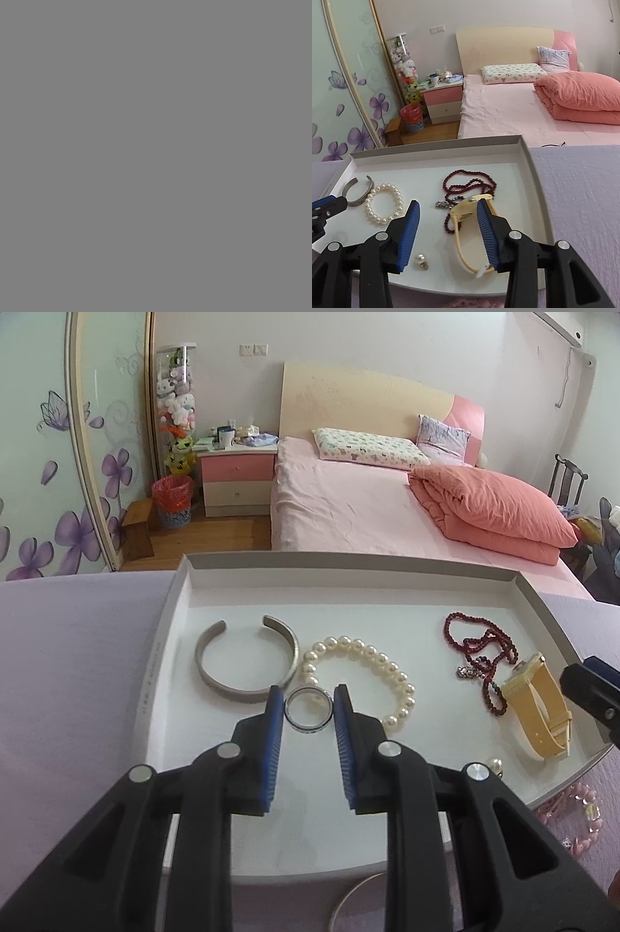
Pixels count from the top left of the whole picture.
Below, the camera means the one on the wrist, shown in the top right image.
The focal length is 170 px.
Say the depth of the point at (337,159).
[A] 564.2 centimetres [B] 317.5 centimetres [C] 100.5 centimetres [D] 178.6 centimetres
Answer: C
Say the depth of the tray near (533,175).
[A] 8.9 centimetres [B] 1.9 centimetres [C] 4.1 centimetres [D] 19.1 centimetres
Answer: D
Say the depth of the point at (403,32).
[A] 293.1 centimetres [B] 153.7 centimetres
Answer: B
Say the depth of the point at (403,33).
[A] 79.6 centimetres [B] 484.2 centimetres [C] 265.2 centimetres [D] 145.3 centimetres
Answer: D
Say the depth of the pearl earring near (420,259).
[A] 7.0 centimetres [B] 14.9 centimetres [C] 1.6 centimetres [D] 3.3 centimetres
Answer: B
